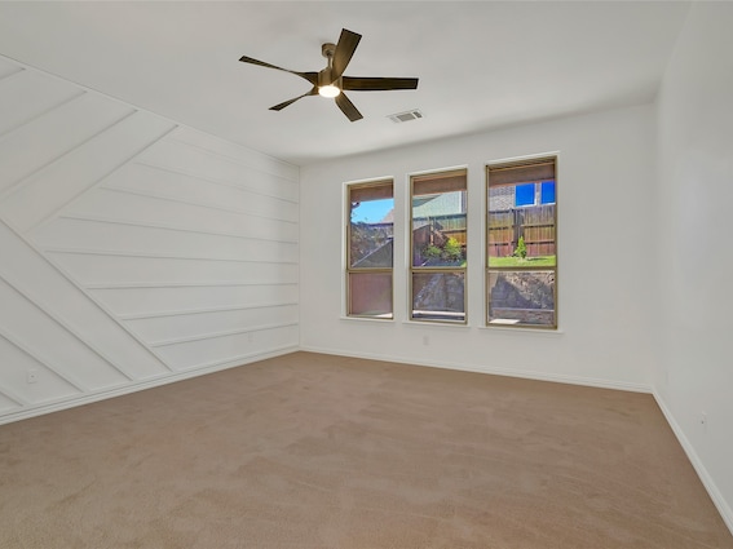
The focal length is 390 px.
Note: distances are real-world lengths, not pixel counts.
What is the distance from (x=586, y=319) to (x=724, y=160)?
253 centimetres

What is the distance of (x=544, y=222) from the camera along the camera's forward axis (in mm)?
4493

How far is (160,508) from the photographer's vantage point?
1949mm

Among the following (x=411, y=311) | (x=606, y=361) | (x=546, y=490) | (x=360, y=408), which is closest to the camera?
(x=546, y=490)

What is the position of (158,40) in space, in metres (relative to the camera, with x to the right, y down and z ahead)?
(-1.52, -1.70, 2.81)

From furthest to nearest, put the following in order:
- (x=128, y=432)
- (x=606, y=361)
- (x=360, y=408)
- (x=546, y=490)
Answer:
1. (x=606, y=361)
2. (x=360, y=408)
3. (x=128, y=432)
4. (x=546, y=490)

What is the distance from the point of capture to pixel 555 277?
4.42 m

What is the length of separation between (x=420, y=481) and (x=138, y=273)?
341cm

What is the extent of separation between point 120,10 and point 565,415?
14.5 feet

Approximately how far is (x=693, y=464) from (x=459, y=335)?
265cm

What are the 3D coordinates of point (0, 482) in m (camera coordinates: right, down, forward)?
(-2.08, 1.18, 2.18)

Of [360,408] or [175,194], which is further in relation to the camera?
[175,194]

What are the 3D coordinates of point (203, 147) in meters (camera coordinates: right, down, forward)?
(-1.94, -1.51, 4.62)

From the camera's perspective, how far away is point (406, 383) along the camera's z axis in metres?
4.26

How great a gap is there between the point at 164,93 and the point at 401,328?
12.4 ft

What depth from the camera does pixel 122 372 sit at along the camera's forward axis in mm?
3820

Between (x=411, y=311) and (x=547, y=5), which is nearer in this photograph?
(x=547, y=5)

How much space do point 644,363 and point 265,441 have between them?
146 inches

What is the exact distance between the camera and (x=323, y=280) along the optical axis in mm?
5893

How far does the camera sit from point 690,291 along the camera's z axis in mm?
2546

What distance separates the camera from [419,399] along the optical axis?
368 cm

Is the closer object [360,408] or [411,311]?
[360,408]

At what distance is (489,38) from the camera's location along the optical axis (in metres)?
2.82
